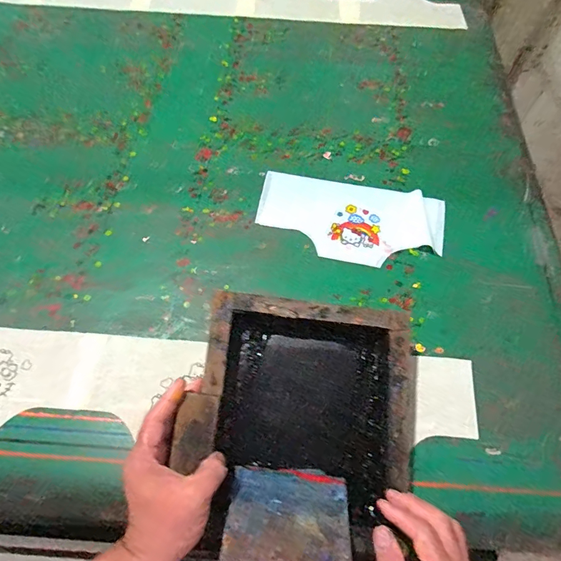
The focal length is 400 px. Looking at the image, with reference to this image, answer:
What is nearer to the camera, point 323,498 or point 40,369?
point 323,498

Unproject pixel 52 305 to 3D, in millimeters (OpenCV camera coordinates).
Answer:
(-326, 36, 578)

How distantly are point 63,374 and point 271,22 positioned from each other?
84.6 cm

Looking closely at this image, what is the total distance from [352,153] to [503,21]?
1197mm

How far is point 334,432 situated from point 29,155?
2.247 ft

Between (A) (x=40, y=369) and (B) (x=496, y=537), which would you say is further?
(A) (x=40, y=369)

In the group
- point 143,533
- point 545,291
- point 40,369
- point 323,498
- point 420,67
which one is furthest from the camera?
point 420,67

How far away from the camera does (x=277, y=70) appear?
2.733ft

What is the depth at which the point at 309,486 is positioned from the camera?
448 millimetres

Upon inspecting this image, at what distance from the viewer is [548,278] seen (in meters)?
0.631

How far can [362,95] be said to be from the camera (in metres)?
0.800

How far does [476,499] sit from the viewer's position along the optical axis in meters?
0.476

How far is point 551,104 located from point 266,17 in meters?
1.045

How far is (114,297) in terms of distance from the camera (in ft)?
1.953

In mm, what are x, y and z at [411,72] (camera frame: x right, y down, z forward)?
(271, -430, 838)

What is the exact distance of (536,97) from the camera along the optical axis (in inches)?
56.06

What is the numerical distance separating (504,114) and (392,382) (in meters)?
0.615

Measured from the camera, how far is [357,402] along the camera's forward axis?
489 millimetres

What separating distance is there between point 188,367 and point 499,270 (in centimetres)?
49.4

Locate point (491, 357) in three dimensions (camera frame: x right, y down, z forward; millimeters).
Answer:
(300, 109, 574)

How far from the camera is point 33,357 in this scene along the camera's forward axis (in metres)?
0.547

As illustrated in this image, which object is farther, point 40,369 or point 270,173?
point 270,173

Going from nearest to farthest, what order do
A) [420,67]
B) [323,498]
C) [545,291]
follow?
[323,498] → [545,291] → [420,67]
